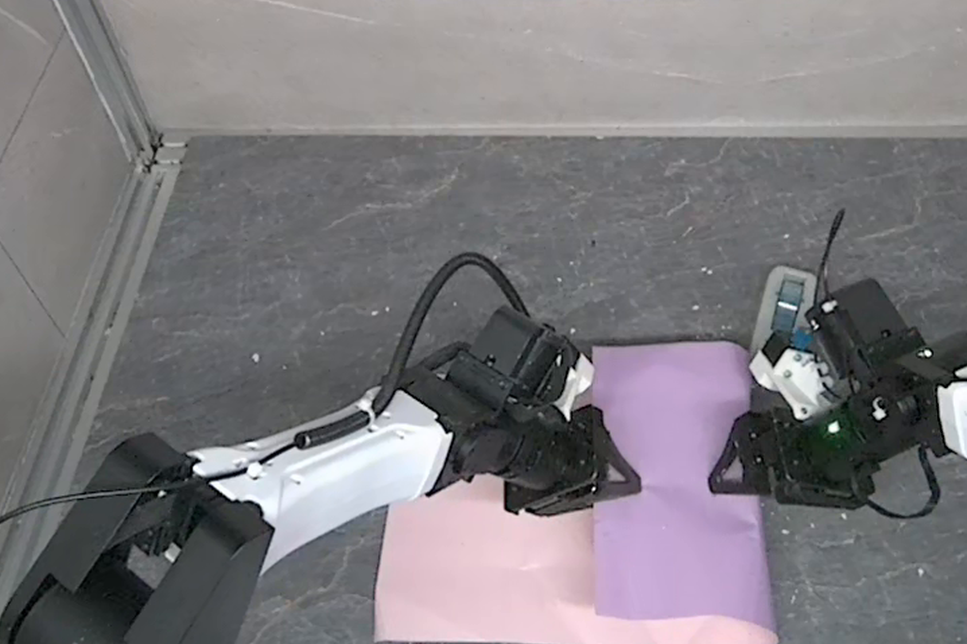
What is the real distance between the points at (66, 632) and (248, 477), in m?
0.104
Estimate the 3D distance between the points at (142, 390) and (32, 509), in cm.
59.5
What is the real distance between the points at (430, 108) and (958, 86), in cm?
65.8
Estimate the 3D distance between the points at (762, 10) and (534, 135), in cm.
31.8
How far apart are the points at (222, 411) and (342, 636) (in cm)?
26.7
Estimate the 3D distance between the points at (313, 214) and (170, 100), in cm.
24.8
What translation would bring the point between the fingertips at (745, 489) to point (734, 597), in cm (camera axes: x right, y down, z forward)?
-2.3, 6.7, -7.7
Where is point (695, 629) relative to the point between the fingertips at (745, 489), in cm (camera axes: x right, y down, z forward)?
-4.8, 11.4, -2.7
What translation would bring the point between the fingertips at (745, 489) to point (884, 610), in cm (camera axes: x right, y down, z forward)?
12.0, 10.3, -1.3
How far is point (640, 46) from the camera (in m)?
1.162
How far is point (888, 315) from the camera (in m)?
0.748
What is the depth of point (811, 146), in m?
1.221
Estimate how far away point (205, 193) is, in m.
1.178
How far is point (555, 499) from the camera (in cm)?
78.6
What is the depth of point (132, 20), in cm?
113.9
